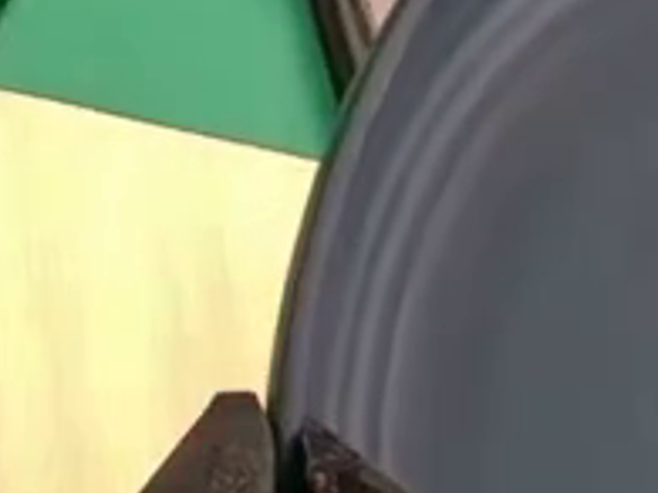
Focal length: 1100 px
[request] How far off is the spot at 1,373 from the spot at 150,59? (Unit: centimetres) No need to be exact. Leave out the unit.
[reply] 19
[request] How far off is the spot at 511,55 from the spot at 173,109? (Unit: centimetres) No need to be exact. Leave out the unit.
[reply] 29
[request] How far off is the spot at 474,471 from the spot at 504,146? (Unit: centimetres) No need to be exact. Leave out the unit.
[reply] 4
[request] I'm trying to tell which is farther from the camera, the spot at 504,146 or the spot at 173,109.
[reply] spot at 173,109
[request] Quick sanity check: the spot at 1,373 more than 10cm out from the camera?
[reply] Yes
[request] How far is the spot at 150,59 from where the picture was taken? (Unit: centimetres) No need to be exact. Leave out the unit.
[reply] 42
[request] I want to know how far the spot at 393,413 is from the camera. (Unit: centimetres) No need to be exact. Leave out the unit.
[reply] 14
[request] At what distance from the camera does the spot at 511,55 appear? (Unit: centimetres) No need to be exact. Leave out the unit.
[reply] 14
